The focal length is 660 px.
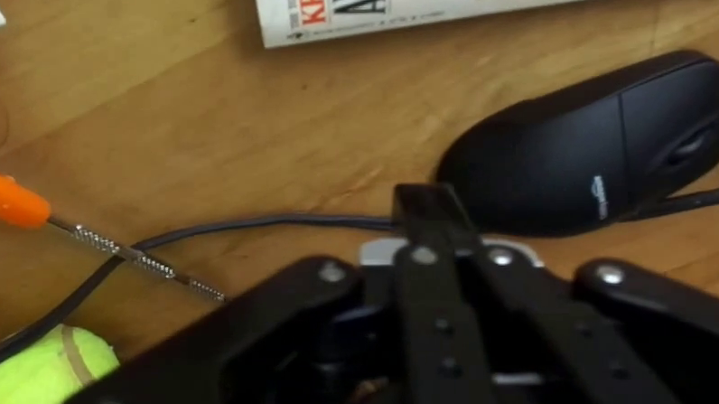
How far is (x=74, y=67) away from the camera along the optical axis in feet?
0.667

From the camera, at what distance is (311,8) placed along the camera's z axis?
185mm

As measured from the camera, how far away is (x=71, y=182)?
0.233m

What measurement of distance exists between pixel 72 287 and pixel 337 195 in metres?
0.118

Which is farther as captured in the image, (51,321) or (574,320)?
(51,321)

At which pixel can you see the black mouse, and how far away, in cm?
[584,146], 22.8 cm

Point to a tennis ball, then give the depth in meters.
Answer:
(33, 399), 0.242 meters

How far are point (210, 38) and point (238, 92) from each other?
22mm

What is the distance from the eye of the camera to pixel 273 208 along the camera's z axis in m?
0.259

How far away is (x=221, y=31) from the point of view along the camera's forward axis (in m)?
0.204

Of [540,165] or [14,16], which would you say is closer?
[14,16]

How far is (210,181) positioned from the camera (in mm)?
245

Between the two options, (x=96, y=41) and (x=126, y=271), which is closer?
(x=96, y=41)

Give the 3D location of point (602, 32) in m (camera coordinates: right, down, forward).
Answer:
(0.082, -0.058, 0.231)

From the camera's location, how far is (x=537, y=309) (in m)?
0.107

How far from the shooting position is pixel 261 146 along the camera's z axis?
238 mm

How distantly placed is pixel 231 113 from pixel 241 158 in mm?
20

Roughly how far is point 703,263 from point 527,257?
0.770ft

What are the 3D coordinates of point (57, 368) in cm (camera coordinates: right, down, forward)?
(-11.6, 6.4, 24.9)
